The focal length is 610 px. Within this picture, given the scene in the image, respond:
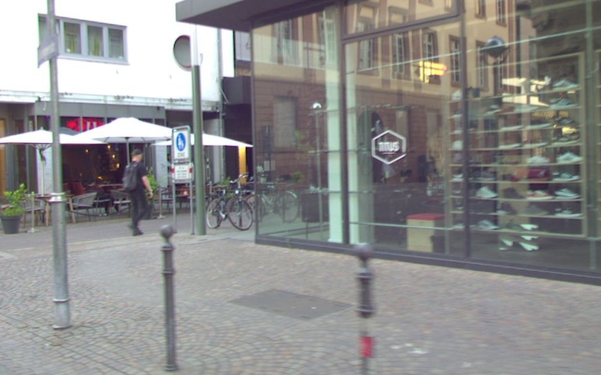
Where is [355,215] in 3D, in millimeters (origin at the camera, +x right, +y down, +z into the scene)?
(860, 421, 9285)

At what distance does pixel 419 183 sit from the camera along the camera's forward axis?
365 inches

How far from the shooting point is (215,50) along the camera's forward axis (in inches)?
918

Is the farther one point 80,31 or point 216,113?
point 216,113

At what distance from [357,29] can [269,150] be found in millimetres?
16273

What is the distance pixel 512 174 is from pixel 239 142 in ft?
54.9

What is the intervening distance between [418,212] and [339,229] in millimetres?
1283

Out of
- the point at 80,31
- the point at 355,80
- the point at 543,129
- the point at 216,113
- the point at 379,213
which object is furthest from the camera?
the point at 216,113

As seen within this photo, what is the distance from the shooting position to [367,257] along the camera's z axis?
854cm

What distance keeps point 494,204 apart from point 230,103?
15263 mm

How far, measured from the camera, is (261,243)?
405 inches

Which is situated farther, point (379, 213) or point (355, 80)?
point (379, 213)

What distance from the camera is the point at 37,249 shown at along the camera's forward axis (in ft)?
37.8

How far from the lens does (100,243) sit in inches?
462

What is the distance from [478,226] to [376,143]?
3.05 m

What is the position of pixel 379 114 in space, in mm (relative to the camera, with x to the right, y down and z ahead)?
(1326, -1169, 9892)

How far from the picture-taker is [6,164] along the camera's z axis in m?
19.6

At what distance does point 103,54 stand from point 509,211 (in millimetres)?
16745

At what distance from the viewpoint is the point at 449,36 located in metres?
11.4

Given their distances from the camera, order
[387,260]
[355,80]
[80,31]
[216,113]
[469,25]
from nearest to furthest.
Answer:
1. [469,25]
2. [387,260]
3. [355,80]
4. [80,31]
5. [216,113]

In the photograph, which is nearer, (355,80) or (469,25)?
(469,25)

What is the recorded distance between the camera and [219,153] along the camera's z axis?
23509 millimetres

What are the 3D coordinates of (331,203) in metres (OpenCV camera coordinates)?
(0.50, 0.25, 9.63)
